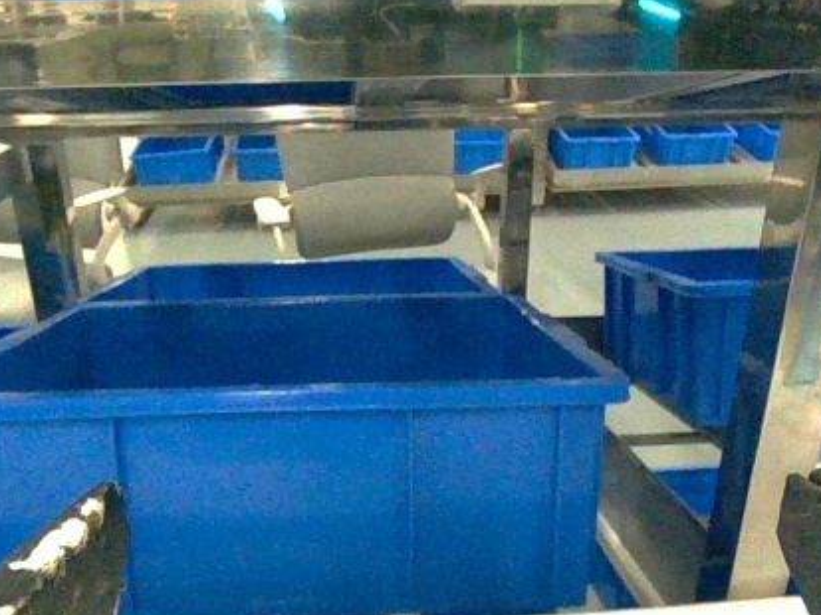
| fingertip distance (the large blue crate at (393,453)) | 0.422 m |
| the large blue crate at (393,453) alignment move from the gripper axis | left 0.008 m, then down 0.265 m |
